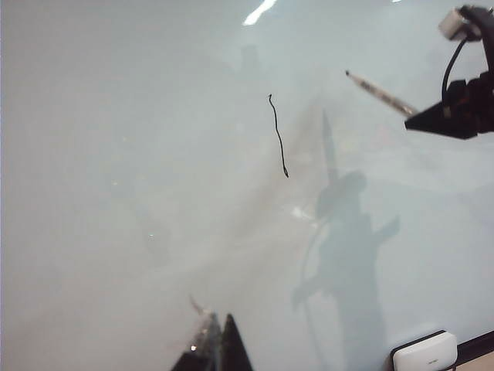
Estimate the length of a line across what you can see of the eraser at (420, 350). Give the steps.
Real size ≈ 12.5 cm
Edge pixels: (392, 350), (457, 350)
Apparent size = 457 - 392 = 65 px
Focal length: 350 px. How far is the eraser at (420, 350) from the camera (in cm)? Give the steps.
Depth = focal length · real size / apparent size = 350 · 12.5 / 65 = 67.3 cm
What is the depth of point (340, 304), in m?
0.607
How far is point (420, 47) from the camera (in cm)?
57.5
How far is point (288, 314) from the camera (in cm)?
58.5
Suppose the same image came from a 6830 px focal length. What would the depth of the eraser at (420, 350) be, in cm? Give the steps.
Depth = focal length · real size / apparent size = 6830 · 12.5 / 65 = 1313.5 cm
